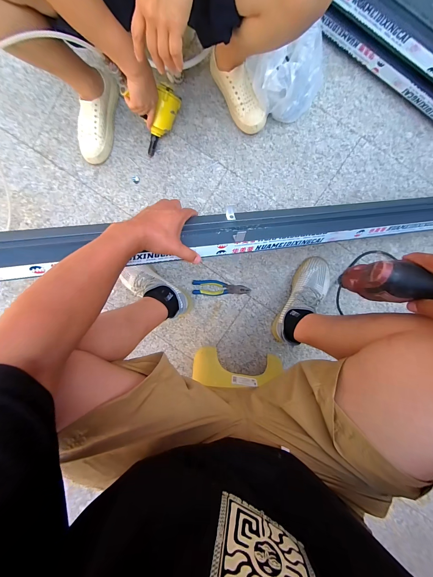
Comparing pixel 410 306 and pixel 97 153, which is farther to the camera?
pixel 97 153

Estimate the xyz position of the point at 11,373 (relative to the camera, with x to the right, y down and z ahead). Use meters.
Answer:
(-0.205, 0.085, 0.235)

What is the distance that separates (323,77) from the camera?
0.72 meters

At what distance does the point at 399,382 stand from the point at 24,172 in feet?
3.80

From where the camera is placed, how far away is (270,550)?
19.7 cm

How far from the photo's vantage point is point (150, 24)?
1.194ft

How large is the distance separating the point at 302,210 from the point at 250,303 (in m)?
0.33

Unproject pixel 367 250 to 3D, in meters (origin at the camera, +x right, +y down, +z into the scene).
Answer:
(0.487, -0.123, 0.759)

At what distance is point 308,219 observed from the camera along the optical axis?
567 millimetres

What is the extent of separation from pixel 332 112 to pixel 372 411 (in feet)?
2.75

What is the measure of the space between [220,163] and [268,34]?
351mm

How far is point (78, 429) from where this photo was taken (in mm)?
340

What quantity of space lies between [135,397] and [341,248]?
721 millimetres

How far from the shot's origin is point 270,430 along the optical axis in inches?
15.88

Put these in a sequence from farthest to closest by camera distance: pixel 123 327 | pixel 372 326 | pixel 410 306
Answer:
pixel 123 327 > pixel 372 326 > pixel 410 306

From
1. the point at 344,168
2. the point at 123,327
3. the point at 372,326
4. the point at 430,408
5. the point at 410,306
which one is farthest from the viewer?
the point at 344,168

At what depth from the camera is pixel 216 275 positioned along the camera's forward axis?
79.6 cm

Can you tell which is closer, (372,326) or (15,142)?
(372,326)

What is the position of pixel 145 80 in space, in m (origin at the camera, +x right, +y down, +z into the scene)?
(-0.170, -0.496, 0.560)

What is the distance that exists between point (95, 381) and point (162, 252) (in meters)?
0.26

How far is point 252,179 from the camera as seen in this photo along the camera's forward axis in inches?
29.79

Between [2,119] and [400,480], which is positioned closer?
[400,480]

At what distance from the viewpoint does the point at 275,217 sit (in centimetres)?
56.5
